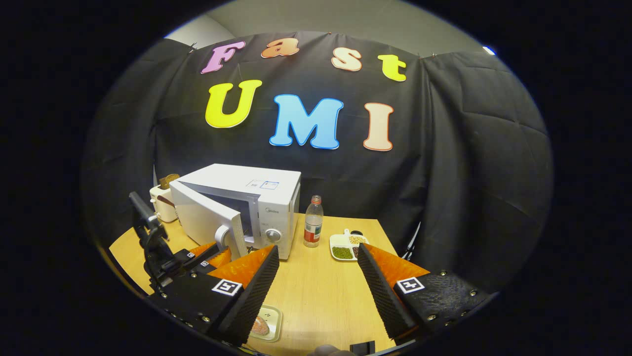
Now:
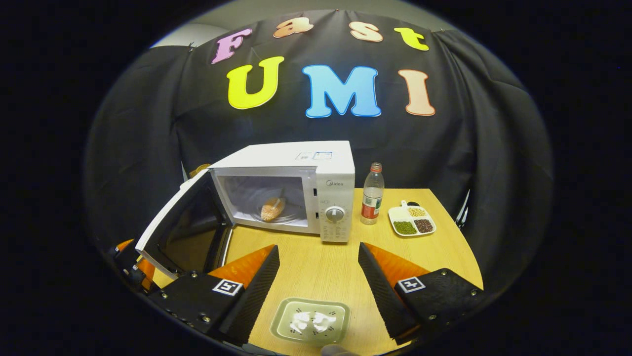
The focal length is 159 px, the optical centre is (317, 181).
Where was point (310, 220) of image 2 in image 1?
[255, 237]
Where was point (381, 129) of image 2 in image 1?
[336, 161]
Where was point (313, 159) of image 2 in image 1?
[260, 187]
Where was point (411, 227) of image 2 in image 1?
[348, 252]
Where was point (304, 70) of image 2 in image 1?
[275, 98]
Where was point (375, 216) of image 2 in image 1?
[316, 241]
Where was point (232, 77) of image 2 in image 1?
[213, 93]
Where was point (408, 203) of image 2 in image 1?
[351, 232]
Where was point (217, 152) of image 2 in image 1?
[186, 164]
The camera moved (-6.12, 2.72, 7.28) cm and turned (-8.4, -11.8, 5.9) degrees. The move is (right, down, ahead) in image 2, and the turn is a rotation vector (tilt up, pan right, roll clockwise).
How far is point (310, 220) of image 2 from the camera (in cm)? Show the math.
Same point in image 1: (255, 237)
Lens distortion: too large to triangulate
Depth ≈ 42.2 cm
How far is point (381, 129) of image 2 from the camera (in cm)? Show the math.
Same point in image 1: (336, 161)
Lens distortion: too large to triangulate
Depth ≈ 62.0 cm
